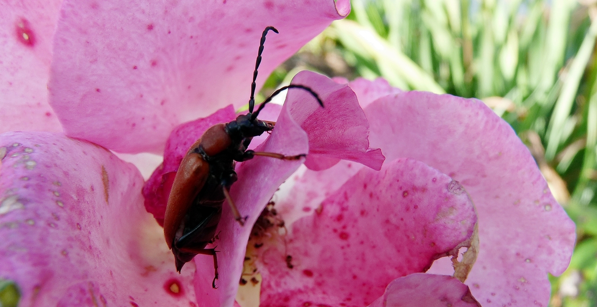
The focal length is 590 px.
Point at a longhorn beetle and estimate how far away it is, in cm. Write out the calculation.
Pixel: (215, 177)
Opposite edges: (176, 270), (276, 30)
Apparent size = sqrt((276 - 176)^2 + (270 - 30)^2) = 260 px
Actual size ≈ 2.5 cm
Depth = focal length * actual size / apparent size = 590 * 2.5 / 260 = 5.7 cm
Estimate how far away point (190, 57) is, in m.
0.063
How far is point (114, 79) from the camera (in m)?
0.058
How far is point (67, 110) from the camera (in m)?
0.057
